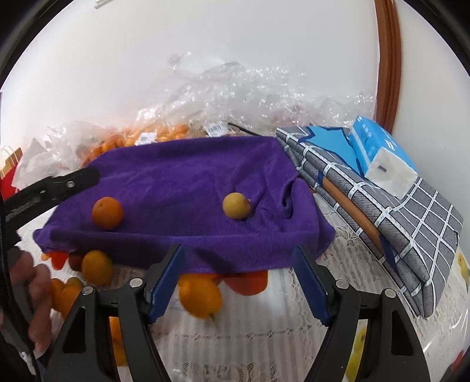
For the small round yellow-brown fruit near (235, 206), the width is 28 millimeters.
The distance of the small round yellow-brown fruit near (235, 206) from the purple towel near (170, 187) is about 112 millimeters.
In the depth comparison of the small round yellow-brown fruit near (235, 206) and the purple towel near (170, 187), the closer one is the small round yellow-brown fruit.
